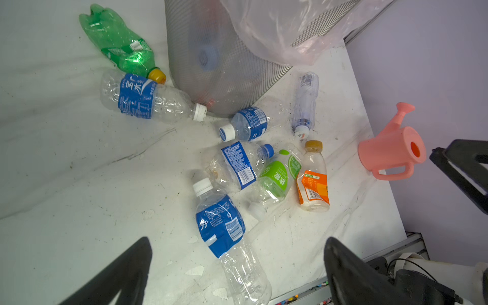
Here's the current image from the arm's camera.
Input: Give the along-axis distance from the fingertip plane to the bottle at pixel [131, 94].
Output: Approx. 22 centimeters
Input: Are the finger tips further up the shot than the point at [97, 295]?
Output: Yes
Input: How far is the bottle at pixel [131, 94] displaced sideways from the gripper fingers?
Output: 16 centimeters to the left
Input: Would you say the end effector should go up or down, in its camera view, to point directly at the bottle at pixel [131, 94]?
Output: Up
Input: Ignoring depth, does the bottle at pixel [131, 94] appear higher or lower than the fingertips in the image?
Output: Higher
